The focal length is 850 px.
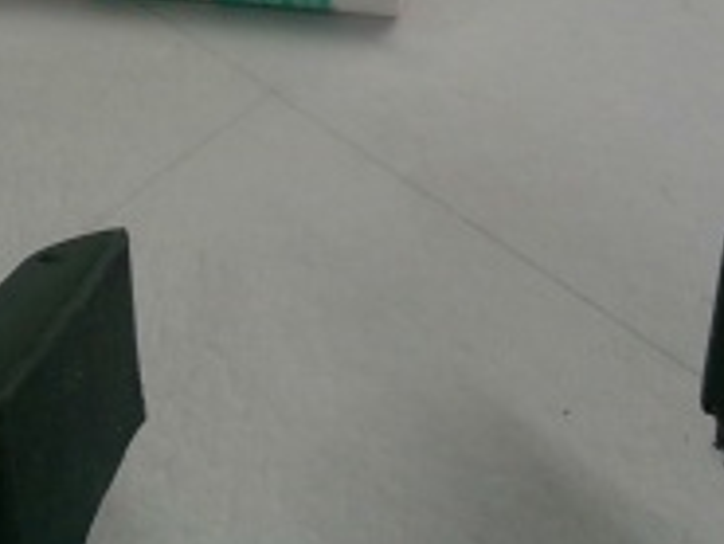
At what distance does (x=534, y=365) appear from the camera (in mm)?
142

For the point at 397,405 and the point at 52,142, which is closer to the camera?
the point at 397,405

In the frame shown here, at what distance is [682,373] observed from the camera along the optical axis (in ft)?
0.47

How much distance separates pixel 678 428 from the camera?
0.14m

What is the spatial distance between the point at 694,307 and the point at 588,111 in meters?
0.05

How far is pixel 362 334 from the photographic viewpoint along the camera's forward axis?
14.5 cm

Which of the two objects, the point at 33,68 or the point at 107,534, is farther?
the point at 33,68

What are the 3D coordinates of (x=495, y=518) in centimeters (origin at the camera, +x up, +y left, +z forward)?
(-3.7, -2.0, 12.8)

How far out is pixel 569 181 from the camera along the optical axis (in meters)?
0.16

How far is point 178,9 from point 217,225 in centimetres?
6.2

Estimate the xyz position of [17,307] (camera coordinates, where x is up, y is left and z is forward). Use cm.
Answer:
(-0.3, 3.3, 8.0)

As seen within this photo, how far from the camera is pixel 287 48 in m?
0.18

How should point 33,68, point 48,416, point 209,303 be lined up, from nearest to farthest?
point 48,416 → point 209,303 → point 33,68

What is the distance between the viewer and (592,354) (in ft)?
0.47

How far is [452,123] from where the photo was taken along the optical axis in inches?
6.73

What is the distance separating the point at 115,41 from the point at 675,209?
4.78 inches

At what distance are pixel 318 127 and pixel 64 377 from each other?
0.10 m

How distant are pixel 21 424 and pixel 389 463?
0.07 meters

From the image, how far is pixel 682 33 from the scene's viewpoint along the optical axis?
0.615 ft

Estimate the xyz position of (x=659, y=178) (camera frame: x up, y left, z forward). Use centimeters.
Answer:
(1.8, -5.7, 16.5)

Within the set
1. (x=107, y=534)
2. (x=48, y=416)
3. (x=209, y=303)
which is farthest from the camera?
(x=209, y=303)

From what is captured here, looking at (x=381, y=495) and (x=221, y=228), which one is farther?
(x=221, y=228)
